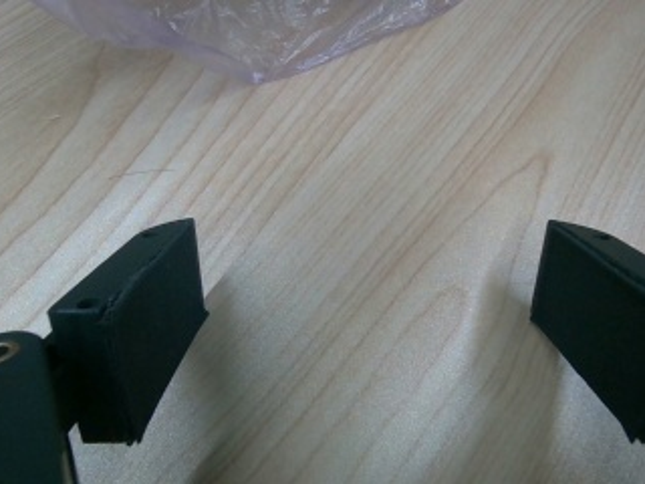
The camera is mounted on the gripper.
Prompt: Is the gap between the camera and the surface at (127, 87) smaller than 4 inches?
A. No
B. Yes
Response: A

Prompt: Depth to the surface at (190, 172), please.
A. 2.5 inches
B. 9.0 inches
C. 4.7 inches
Response: C

Prompt: The surface at (83, 164) or the surface at (603, 273): which one is nearer the camera?
A. the surface at (603, 273)
B. the surface at (83, 164)
Response: A

Prompt: Check whether the distance from the camera to the surface at (134, 142) exceeds 10 inches.
A. No
B. Yes
Response: A

Prompt: Could you estimate how far the surface at (218, 134) is from the camera?
A. 17.3 inches
B. 11.4 inches
C. 5.0 inches
D. 7.5 inches
Response: C

Prompt: how far is the surface at (218, 134) from the surface at (603, 273) in real life
A. 4.0 inches
B. 0.4 inches
C. 1.9 inches
D. 0.9 inches
Response: A

Prompt: What's the distance from my viewpoint to the surface at (589, 176)?
A. 1.2 inches
B. 4.6 inches
C. 9.2 inches
D. 2.3 inches
Response: B

